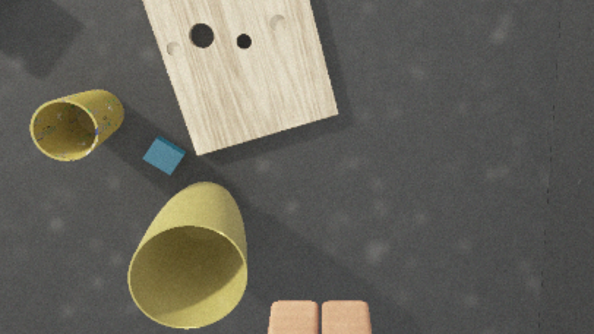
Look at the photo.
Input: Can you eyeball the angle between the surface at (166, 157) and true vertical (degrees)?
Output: approx. 90 degrees
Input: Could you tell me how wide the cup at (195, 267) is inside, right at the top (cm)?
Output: approx. 8 cm
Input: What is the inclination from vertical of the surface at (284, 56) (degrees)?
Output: approx. 90 degrees
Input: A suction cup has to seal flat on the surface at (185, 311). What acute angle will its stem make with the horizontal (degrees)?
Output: approx. 1 degree
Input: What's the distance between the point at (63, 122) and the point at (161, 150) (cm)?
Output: approx. 8 cm
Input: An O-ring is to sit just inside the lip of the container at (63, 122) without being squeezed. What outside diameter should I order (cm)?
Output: approx. 4 cm
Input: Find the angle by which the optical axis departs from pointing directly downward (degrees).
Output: approx. 18 degrees
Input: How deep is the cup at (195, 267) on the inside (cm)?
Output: approx. 12 cm
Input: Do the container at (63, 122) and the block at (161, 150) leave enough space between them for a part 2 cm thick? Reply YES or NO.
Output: YES
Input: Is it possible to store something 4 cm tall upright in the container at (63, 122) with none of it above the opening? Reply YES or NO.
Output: YES
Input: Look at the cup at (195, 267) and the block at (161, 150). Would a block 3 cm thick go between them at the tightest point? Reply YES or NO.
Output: NO
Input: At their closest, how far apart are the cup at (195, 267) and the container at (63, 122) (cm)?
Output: approx. 7 cm
